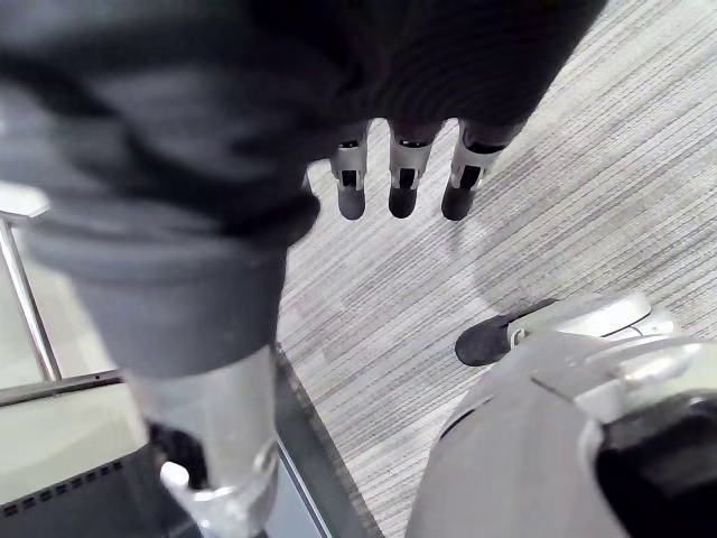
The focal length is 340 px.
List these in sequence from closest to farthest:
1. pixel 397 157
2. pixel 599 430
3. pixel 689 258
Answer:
1. pixel 599 430
2. pixel 397 157
3. pixel 689 258

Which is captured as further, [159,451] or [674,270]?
[674,270]

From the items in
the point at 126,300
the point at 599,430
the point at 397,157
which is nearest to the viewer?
the point at 126,300

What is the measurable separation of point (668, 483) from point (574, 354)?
0.066 m

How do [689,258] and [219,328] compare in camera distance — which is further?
[689,258]

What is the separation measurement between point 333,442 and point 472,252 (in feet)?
1.441

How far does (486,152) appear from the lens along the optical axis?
0.155 m

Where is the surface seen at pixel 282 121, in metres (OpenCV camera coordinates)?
(-0.010, -0.024, 0.051)

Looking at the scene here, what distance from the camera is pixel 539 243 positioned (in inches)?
20.94

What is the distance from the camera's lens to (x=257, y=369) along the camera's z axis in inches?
3.05

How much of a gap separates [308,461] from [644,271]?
603 mm

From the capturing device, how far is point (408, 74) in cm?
7.1

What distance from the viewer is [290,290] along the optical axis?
0.696 metres

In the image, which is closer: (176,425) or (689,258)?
(176,425)

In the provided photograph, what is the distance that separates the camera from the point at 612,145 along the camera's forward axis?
0.494m

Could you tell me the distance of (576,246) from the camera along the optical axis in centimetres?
51.4

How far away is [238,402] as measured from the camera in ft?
0.257

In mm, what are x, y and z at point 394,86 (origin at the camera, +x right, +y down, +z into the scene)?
(10, -42, 73)

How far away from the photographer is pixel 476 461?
5.49 inches

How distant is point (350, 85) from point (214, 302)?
0.047m

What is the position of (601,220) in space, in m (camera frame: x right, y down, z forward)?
(0.371, -0.091, 0.501)

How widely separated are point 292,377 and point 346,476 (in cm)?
21.2

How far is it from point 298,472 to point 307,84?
615 mm
